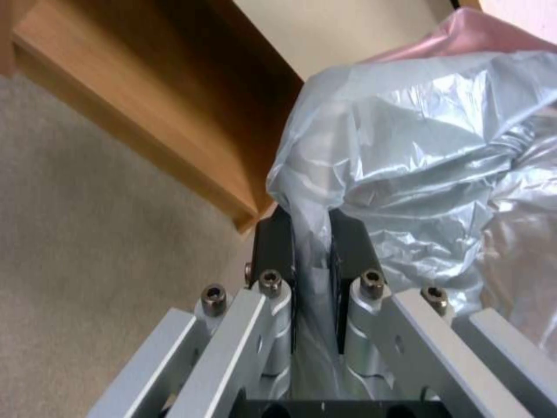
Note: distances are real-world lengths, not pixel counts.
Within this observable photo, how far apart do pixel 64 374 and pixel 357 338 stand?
1.175 ft

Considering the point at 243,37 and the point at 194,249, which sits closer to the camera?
the point at 194,249

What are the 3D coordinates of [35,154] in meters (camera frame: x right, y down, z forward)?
(-0.315, -0.053, 0.364)

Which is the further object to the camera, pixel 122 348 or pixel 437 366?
pixel 122 348

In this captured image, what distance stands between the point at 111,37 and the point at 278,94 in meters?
0.328

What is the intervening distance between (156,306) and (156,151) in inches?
6.96

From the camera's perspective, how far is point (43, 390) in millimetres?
295

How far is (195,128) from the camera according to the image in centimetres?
47.1

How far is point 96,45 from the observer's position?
39.2 centimetres

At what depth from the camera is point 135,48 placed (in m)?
0.435

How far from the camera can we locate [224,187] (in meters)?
0.477

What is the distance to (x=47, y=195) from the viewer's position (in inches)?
14.13

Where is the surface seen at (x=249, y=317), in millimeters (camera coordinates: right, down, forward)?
(-8, 23, 78)

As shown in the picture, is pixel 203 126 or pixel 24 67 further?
pixel 203 126

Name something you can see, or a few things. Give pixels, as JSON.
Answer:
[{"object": "garbage bag", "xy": [418, 145]}]

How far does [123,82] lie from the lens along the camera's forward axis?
0.404 meters

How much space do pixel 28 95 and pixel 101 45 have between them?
0.106 m

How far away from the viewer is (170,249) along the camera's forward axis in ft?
1.479
